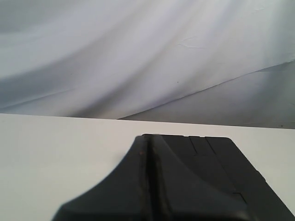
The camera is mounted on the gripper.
Q: I'm trying to figure out if pixel (x=26, y=117) or pixel (x=197, y=50) is closer to the camera. Which?
A: Pixel (x=26, y=117).
Q: I'm trying to figure out if pixel (x=178, y=191) or pixel (x=156, y=144) is closer to the camera. Which?
A: Pixel (x=178, y=191).
Q: Tell me the distance from the viewpoint to pixel (x=113, y=98). (Unit: cm)
A: Around 97.5cm.
Q: What's the z-distance of pixel (x=196, y=69) from the camera? (Unit: cm)
A: Around 96.5cm.
Q: How far is pixel (x=269, y=40) from me, looking through this camera? (Unit: cm)
A: Around 93.6cm.
Q: Determine the distance from pixel (x=113, y=98) to pixel (x=197, y=50). (Unit: cm)
A: Around 40.4cm.
